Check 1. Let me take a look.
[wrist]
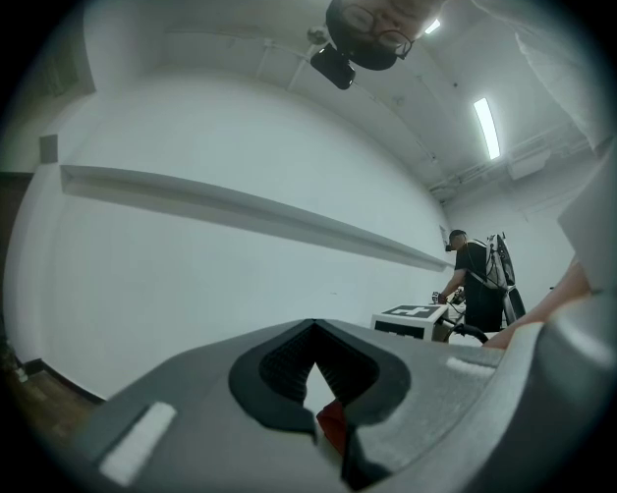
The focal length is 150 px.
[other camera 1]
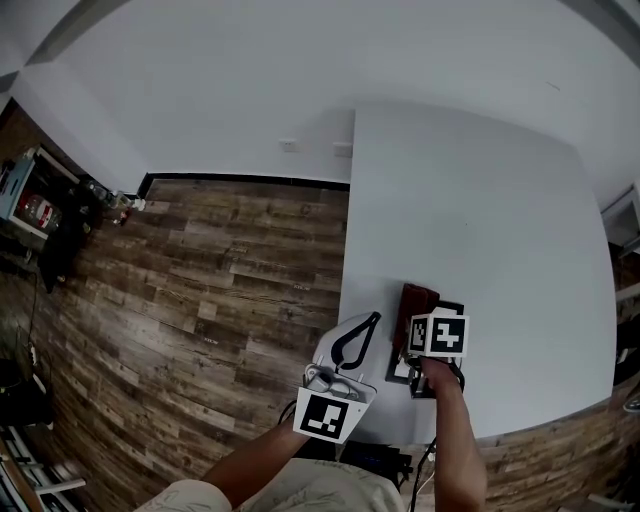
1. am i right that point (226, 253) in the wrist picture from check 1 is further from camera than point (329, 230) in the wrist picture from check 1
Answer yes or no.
No.
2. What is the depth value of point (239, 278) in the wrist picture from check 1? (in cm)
75.1
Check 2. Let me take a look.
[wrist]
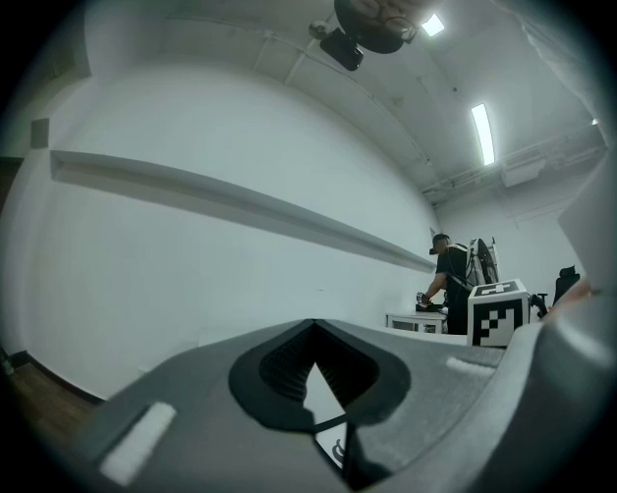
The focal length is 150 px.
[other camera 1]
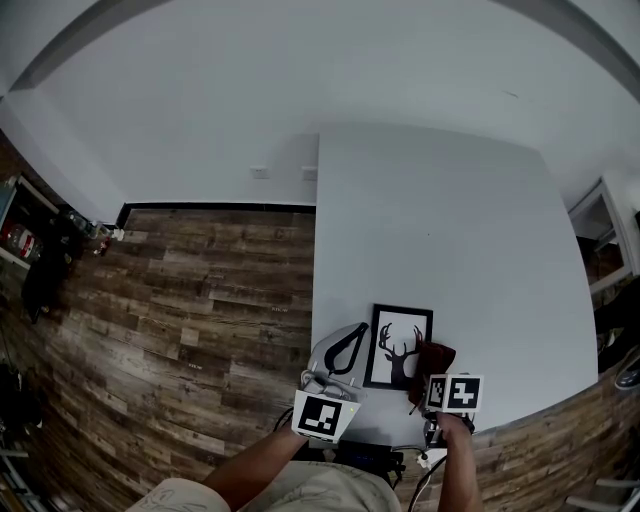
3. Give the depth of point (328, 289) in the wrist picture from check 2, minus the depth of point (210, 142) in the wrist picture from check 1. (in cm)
36.5
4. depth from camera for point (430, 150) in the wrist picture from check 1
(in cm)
170.2
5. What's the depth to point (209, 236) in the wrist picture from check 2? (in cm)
70.4
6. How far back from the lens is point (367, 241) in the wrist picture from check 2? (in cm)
133.0
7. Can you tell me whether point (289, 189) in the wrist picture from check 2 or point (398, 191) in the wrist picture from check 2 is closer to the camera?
point (289, 189) in the wrist picture from check 2
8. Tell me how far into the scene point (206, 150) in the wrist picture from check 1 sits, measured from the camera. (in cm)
65.6
